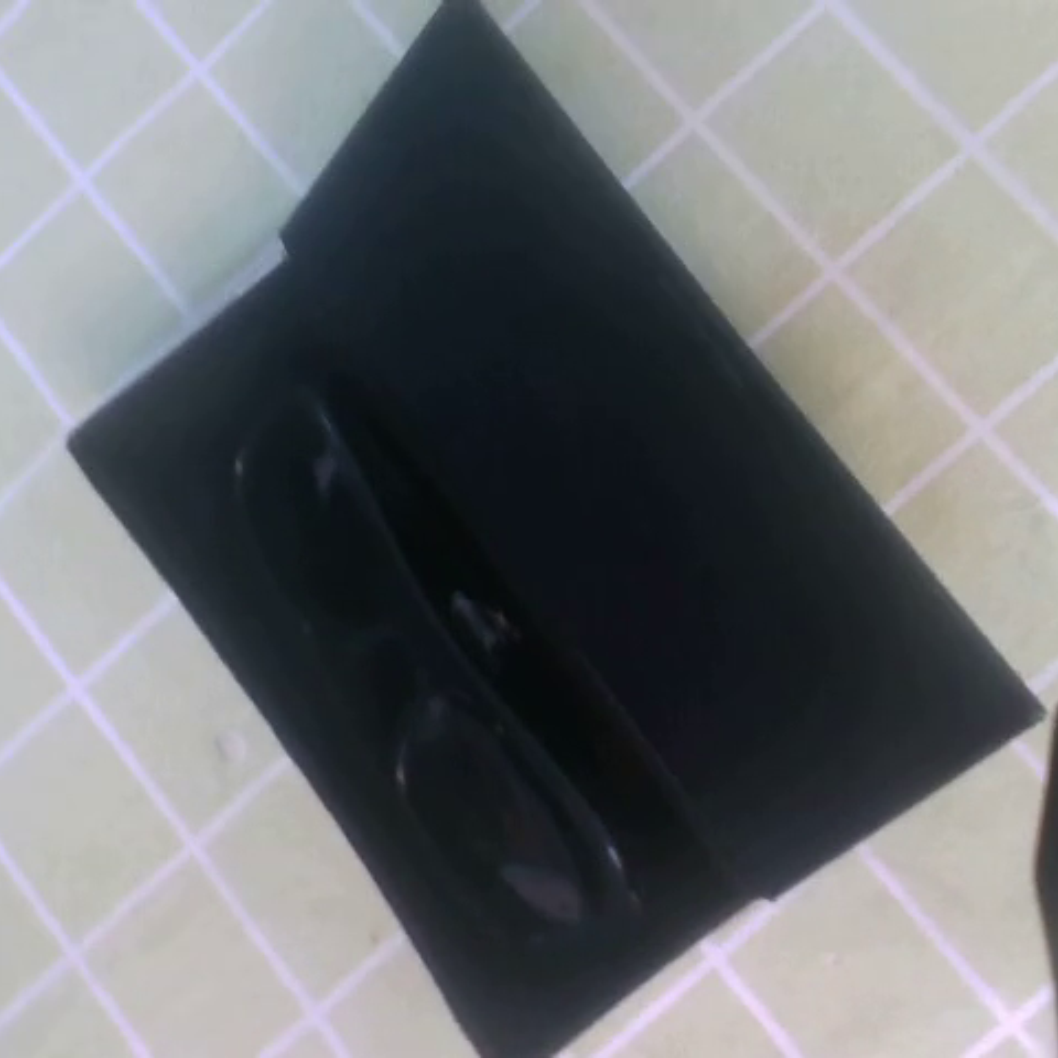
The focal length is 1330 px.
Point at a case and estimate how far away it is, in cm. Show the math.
Pixel: (671, 596)
Endpoints: (272, 271), (775, 897)
Size in the image = √((775 − 272)² + (897 − 271)²) = 803 px
Actual size ≈ 16.1 cm
Depth = focal length × actual size / size in the image = 1330 × 16.1 / 803 = 26.7 cm
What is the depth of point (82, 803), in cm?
31.0
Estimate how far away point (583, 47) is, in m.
0.319
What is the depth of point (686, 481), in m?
0.244
